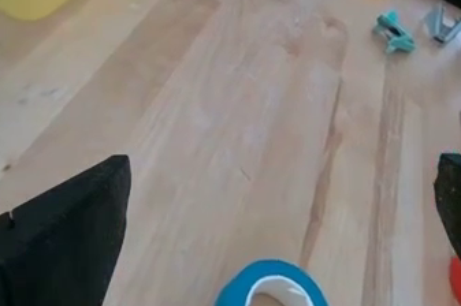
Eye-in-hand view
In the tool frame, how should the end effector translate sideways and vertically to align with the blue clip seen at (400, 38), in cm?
17.2 centimeters right, then 5.9 centimeters down
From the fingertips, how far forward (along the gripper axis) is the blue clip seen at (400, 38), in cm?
39.3 centimeters
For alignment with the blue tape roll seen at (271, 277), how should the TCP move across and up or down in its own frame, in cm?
0.8 centimeters right, then 12.7 centimeters down
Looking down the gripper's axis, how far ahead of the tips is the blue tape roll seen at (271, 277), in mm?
100 millimeters
